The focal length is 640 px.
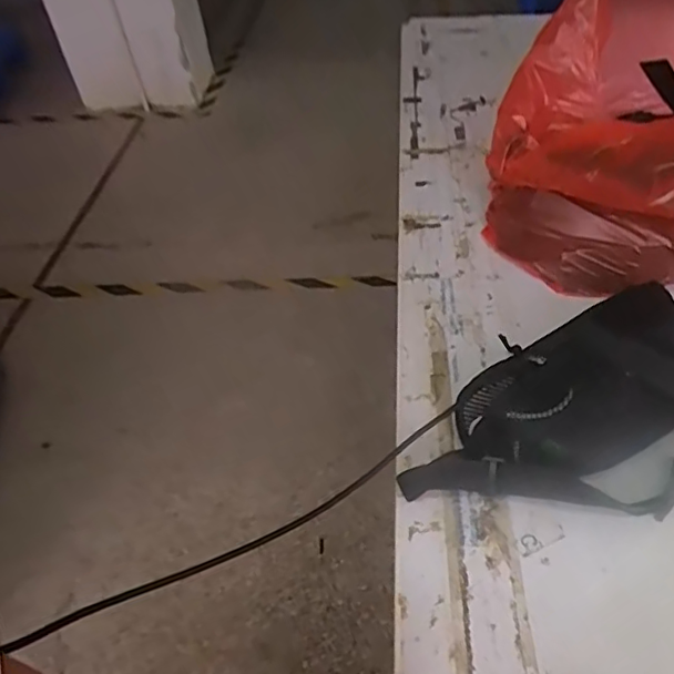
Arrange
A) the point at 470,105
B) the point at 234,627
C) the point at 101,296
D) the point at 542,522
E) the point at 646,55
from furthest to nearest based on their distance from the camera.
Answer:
the point at 101,296 → the point at 234,627 → the point at 470,105 → the point at 646,55 → the point at 542,522

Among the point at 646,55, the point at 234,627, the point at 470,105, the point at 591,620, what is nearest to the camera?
the point at 591,620

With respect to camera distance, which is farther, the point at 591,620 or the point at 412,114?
the point at 412,114

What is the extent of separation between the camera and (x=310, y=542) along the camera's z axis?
4.617 ft

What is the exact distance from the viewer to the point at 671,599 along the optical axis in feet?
1.36

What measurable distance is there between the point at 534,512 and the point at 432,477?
0.09 m

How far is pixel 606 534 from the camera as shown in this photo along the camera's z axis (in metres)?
0.46

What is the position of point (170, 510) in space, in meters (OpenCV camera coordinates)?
(-0.390, 0.420, 1.550)

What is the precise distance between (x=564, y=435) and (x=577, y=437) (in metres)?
0.01

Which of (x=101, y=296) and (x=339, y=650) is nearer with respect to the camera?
(x=339, y=650)

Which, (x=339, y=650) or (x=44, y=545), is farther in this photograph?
(x=44, y=545)

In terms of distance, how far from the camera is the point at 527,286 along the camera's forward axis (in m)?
0.73

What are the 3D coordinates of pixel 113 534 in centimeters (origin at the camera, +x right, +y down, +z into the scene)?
(-52.6, 48.1, 156.6)

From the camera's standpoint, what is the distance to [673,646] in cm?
38.7

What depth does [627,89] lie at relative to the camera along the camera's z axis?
0.85 metres

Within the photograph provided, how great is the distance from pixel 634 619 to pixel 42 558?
153.1 cm

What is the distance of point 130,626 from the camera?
4.312 ft

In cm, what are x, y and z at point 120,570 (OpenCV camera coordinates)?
(-47.2, 52.2, 143.6)

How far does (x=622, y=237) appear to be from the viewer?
2.234 feet

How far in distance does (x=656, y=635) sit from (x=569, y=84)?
0.63 meters

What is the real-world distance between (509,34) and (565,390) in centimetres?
112.4

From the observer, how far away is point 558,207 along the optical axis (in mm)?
712

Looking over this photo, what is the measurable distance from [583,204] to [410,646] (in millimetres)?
498
